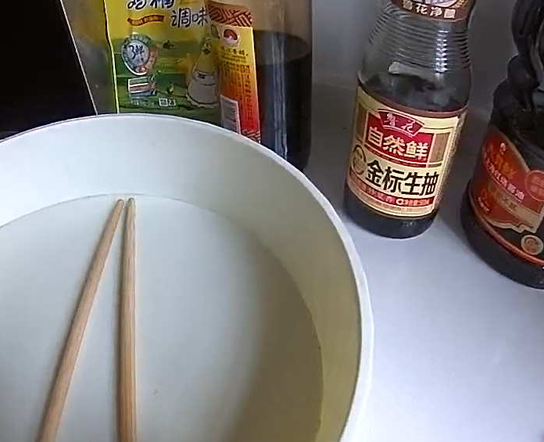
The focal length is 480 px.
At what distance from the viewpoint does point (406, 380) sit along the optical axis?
24.1cm

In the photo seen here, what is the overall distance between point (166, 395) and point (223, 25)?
0.677ft

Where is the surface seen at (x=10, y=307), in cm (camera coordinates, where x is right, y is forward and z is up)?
(-14.8, 24.2, -4.4)

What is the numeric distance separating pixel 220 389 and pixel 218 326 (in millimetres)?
35

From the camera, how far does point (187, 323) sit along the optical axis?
0.773ft

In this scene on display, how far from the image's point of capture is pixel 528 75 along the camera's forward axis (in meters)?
0.234

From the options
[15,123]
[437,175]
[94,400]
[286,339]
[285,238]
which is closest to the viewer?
[94,400]

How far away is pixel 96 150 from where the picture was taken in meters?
0.286

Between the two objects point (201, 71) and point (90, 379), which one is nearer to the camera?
point (90, 379)

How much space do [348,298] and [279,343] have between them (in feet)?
0.175

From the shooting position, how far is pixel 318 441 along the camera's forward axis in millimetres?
188

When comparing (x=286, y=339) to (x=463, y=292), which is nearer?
(x=286, y=339)

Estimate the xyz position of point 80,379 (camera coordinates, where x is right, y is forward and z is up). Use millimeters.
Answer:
(-93, 211, -75)

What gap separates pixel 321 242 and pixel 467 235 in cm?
14.8

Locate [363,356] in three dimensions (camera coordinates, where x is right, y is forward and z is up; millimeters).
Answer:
(33, 160, -45)

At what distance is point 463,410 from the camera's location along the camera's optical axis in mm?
229

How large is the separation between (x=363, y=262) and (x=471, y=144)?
0.181m

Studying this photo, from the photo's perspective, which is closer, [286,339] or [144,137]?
[286,339]

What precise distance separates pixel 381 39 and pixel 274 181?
0.098 metres

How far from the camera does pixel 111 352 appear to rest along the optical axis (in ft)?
0.728

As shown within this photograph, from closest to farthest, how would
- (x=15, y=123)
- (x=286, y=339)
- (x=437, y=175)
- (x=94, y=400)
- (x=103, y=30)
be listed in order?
(x=94, y=400) < (x=286, y=339) < (x=437, y=175) < (x=103, y=30) < (x=15, y=123)

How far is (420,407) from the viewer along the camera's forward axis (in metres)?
0.230

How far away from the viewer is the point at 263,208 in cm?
26.0
